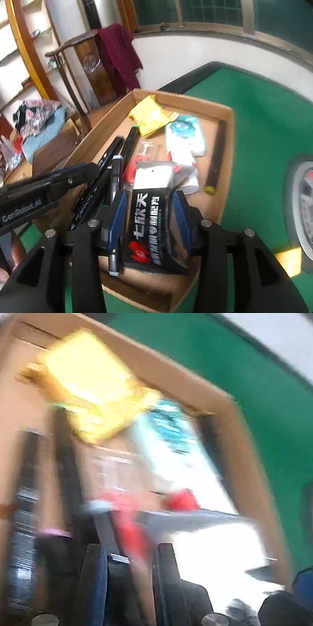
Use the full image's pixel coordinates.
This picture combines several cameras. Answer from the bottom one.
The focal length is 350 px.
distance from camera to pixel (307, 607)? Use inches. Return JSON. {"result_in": 4.5}
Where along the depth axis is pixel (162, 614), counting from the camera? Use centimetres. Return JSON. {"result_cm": 8.2}
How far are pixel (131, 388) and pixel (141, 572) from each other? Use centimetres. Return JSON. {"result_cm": 12.3}
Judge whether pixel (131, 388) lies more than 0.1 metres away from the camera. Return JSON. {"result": true}
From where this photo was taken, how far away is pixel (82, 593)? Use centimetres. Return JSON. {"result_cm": 8.5}
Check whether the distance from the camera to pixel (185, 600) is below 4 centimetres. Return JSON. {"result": false}
